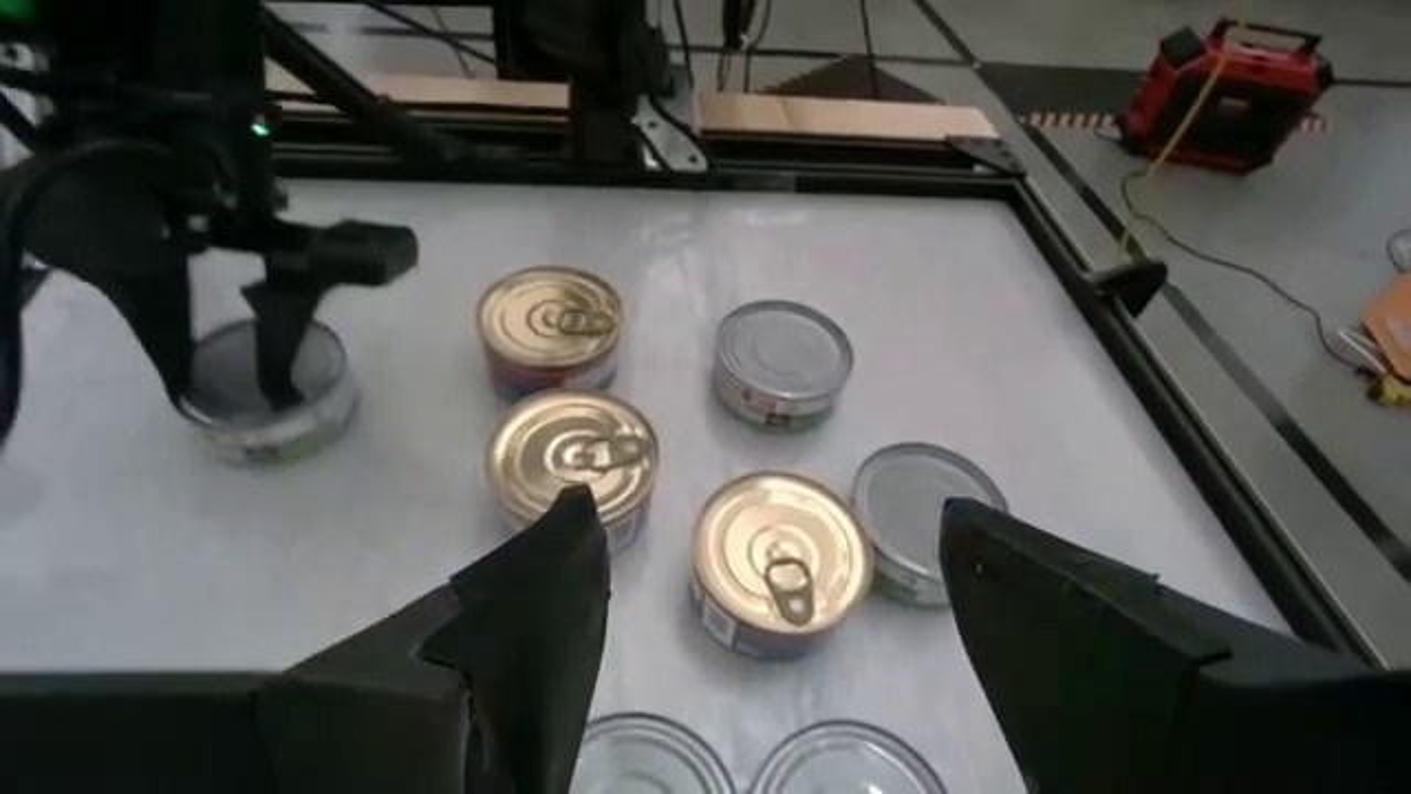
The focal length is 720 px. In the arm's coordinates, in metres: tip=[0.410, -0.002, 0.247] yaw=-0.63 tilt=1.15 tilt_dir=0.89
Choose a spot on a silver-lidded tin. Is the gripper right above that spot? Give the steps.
Silver-lidded tin: pixel (256, 433)
Spot straight below the gripper: below the image
Error right in the image ≈ -0.222 m
Error up in the image ≈ 0.179 m
Image right, in the arm's axes = (cos(yaw), sin(yaw)) = (cos(-0.63), sin(-0.63)) = (0.808, -0.589)
Image up, in the arm's axes = (-sin(yaw), cos(yaw)) = (0.589, 0.808)
Move = error right · image right + error up · image up = -0.222 · (0.808, -0.589) + 0.179 · (0.589, 0.808) = (-0.074, 0.275) m
Goal = tip + move = (0.410, -0.002) + (-0.074, 0.275) = (0.336, 0.273) m
Length of the move = √((-0.074)² + 0.275²) = 0.285 m
Lined up (within 0.02 m)? 0.285 ≥ 0.02, so no
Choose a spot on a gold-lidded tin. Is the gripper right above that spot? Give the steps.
Gold-lidded tin: pixel (781, 572)
Spot straight below the gripper: below the image
Error right in the image ≈ 0.044 m
Error up in the image ≈ 0.113 m
Image right, in the arm's axes = (cos(yaw), sin(yaw)) = (cos(-0.63), sin(-0.63)) = (0.808, -0.589)
Image up, in the arm's axes = (-sin(yaw), cos(yaw)) = (0.589, 0.808)
Move = error right · image right + error up · image up = 0.044 · (0.808, -0.589) + 0.113 · (0.589, 0.808) = (0.102, 0.065) m
Goal = tip + move = (0.410, -0.002) + (0.102, 0.065) = (0.512, 0.063) m
Length of the move = √(0.102² + 0.065²) = 0.121 m
Lined up (within 0.02 m)? 0.121 ≥ 0.02, so no
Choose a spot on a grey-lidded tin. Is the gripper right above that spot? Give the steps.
Grey-lidded tin: pixel (781, 373)
Spot straight below the gripper: below the image
Error right in the image ≈ 0.053 m
Error up in the image ≈ 0.249 m
Image right, in the arm's axes = (cos(yaw), sin(yaw)) = (cos(-0.63), sin(-0.63)) = (0.808, -0.589)
Image up, in the arm's axes = (-sin(yaw), cos(yaw)) = (0.589, 0.808)
Move = error right · image right + error up · image up = 0.053 · (0.808, -0.589) + 0.249 · (0.589, 0.808) = (0.189, 0.170) m
Goal = tip + move = (0.410, -0.002) + (0.189, 0.170) = (0.599, 0.168) m
Length of the move = √(0.189² + 0.170²) = 0.254 m
Lined up (within 0.02 m)? 0.254 ≥ 0.02, so no
